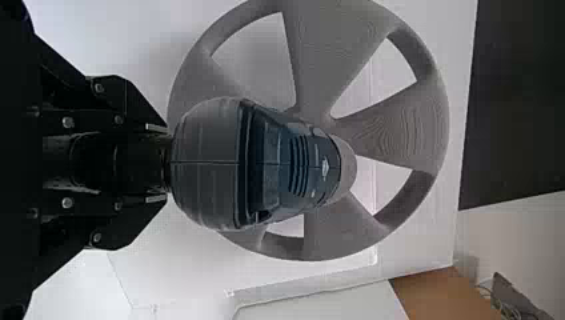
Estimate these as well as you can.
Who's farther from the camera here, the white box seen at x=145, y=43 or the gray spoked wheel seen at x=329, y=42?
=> I'd go with the white box.
